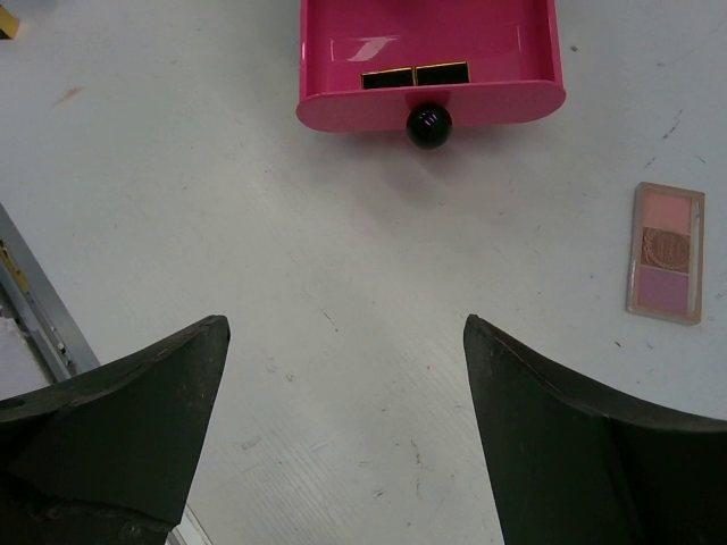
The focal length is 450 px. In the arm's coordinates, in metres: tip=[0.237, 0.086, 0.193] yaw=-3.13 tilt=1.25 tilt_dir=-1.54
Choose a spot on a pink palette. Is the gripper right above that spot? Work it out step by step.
Pink palette: at (665, 275)
Spot straight below the gripper: (370, 391)
Gap right in the image ~ 0.214 m
Gap up in the image ~ 0.081 m
Image right, in the arm's axes = (cos(yaw), sin(yaw)) = (cos(-3.13), sin(-3.13)) = (-1.000, -0.012)
Image up, in the arm's axes = (-sin(yaw), cos(yaw)) = (0.012, -1.000)
Move = gap right * image right + gap up * image up = 0.214 * (-1.000, -0.012) + 0.081 * (0.012, -1.000) = (-0.213, -0.084) m
Target = tip + move = (0.237, 0.086) + (-0.213, -0.084) = (0.024, 0.002) m
Length of the move = sqrt((-0.213)**2 + (-0.084)**2) = 0.229 m
Lined up (within 0.02 m)? 0.229 >= 0.02, so no
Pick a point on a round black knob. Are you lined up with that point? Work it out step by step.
Round black knob: at (429, 122)
Spot straight below the gripper: (370, 391)
Gap right in the image ~ 0.042 m
Gap up in the image ~ 0.160 m
Image right, in the arm's axes = (cos(yaw), sin(yaw)) = (cos(-3.13), sin(-3.13)) = (-1.000, -0.012)
Image up, in the arm's axes = (-sin(yaw), cos(yaw)) = (0.012, -1.000)
Move = gap right * image right + gap up * image up = 0.042 * (-1.000, -0.012) + 0.160 * (0.012, -1.000) = (-0.040, -0.161) m
Target = tip + move = (0.237, 0.086) + (-0.040, -0.161) = (0.197, -0.075) m
Length of the move = sqrt((-0.040)**2 + (-0.161)**2) = 0.166 m
Lined up (within 0.02 m)? 0.166 >= 0.02, so no
